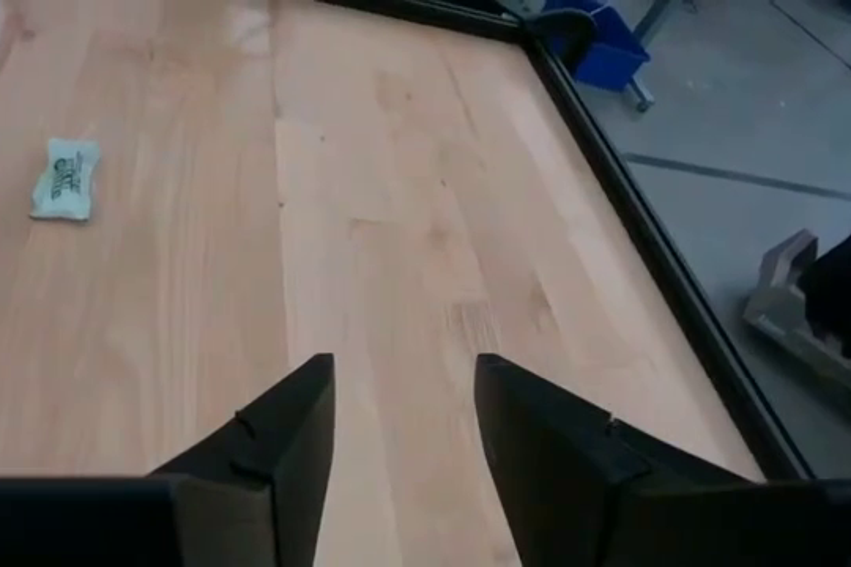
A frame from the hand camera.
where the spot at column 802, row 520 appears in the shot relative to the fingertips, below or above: below
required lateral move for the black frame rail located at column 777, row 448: right
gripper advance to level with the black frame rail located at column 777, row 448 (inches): 6.7
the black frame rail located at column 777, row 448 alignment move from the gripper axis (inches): 10.2 right, then 6.0 down
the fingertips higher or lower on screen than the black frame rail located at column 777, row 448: higher
